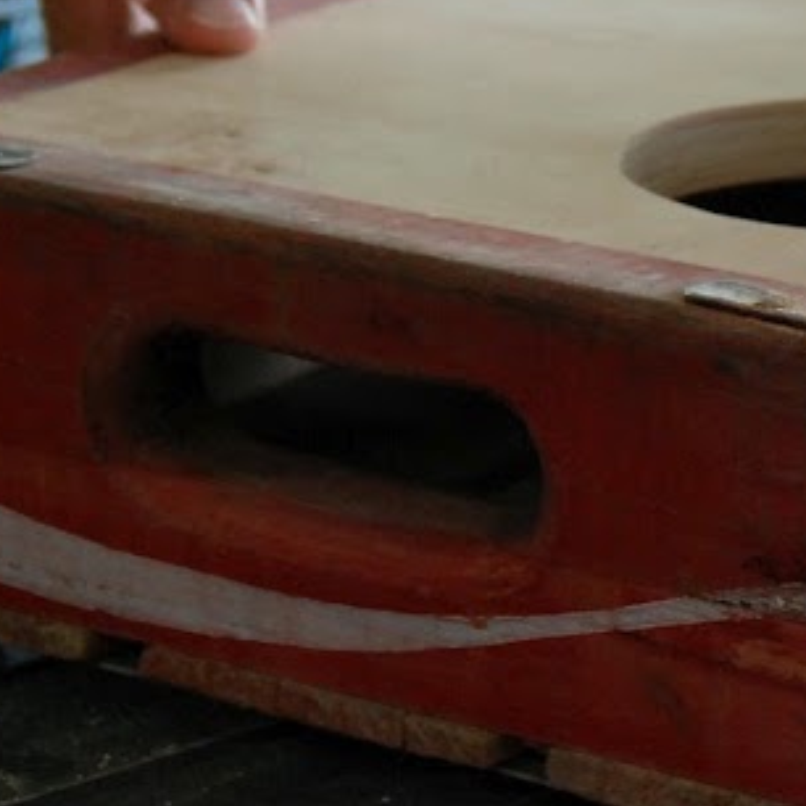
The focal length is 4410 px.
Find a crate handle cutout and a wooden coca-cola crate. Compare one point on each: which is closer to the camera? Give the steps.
Crate handle cutout: at (333, 433), depth ≈ 113.4 cm
Wooden coca-cola crate: at (680, 359), depth ≈ 96.3 cm
Compare the depths: 96.3 < 113.4
Closer: wooden coca-cola crate
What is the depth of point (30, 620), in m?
1.07
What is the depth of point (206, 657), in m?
1.04
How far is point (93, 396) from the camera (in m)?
1.04
